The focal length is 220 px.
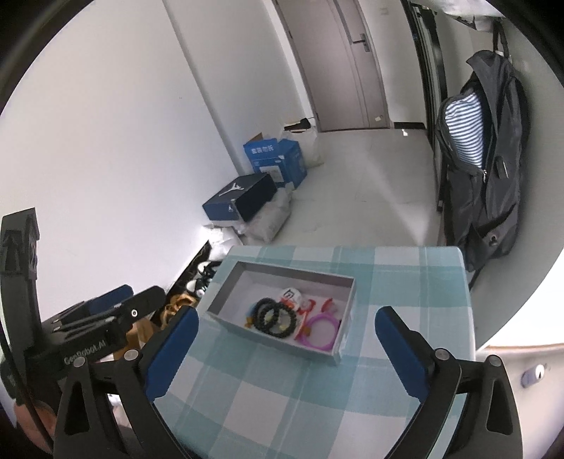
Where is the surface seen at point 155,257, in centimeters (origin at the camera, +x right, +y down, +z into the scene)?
(-63.1, 6.4, 90.1)

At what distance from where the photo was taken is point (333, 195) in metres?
1.250

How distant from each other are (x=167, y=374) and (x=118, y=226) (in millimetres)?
952

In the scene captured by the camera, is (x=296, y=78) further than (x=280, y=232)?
Yes

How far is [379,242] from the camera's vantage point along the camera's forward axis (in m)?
0.892

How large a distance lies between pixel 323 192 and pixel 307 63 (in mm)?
1659

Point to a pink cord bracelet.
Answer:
(320, 334)

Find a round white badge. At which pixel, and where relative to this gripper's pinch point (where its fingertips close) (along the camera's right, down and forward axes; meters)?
(292, 293), offset (0.006, 0.036, 0.184)

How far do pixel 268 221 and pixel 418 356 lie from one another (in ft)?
3.368

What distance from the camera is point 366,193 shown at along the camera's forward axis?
1179 mm

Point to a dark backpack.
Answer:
[483, 159]

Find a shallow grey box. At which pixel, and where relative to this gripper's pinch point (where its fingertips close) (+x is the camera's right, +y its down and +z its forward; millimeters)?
(229,282), offset (-87, 20, 184)

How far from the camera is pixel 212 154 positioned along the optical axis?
1128 mm

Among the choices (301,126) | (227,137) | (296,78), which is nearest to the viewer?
(227,137)

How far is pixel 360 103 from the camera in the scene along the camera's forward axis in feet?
6.061

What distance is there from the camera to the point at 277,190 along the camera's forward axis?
1.234 m

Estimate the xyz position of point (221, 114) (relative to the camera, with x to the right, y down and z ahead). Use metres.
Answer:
(-0.416, -0.816, 1.146)

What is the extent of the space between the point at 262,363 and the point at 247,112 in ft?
5.153

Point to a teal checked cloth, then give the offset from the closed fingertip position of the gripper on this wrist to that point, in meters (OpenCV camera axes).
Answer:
(282, 395), offset (-0.008, 0.150, 0.093)

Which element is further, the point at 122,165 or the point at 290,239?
the point at 290,239

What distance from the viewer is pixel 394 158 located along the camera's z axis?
1.392 meters

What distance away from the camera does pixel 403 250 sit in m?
0.315
